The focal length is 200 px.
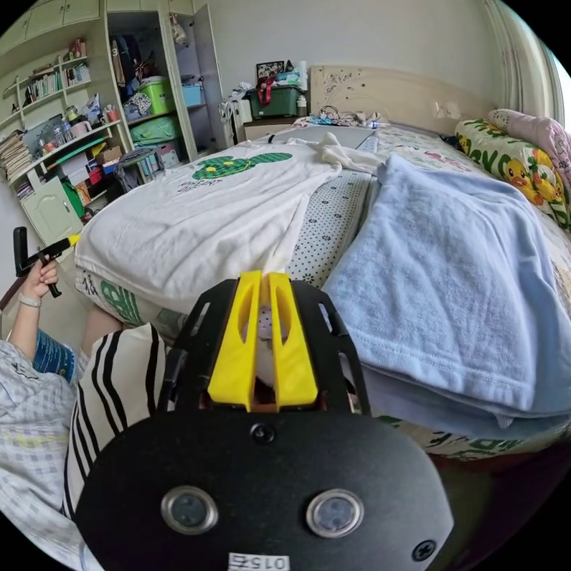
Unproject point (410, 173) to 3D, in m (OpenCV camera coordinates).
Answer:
(0.226, -0.191, 0.288)

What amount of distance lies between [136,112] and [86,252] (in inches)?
102.61

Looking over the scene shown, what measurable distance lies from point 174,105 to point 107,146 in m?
1.046

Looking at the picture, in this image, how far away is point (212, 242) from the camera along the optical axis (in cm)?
25.6

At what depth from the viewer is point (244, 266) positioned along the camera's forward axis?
234 mm

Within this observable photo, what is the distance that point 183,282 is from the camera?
0.255 meters

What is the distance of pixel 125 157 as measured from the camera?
1307 millimetres

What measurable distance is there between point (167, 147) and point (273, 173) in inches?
112.76

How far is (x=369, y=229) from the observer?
0.747 feet

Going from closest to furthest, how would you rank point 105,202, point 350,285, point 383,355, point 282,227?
point 383,355, point 350,285, point 282,227, point 105,202

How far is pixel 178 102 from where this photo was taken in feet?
5.552

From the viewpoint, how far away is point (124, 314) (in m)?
0.401

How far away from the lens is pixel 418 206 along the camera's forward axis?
0.231 m

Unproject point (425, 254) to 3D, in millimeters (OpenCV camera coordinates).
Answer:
(154, -32, 192)

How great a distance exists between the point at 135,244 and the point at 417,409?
0.466 metres

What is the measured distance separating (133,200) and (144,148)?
1.807 metres

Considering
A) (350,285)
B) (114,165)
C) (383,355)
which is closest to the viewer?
(383,355)

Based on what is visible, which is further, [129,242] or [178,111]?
[178,111]

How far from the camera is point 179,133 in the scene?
2089 millimetres

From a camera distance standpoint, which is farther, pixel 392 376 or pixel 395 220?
pixel 395 220

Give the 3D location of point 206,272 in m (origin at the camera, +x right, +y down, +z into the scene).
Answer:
(-0.102, -0.017, 0.249)

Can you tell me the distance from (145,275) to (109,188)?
2784mm
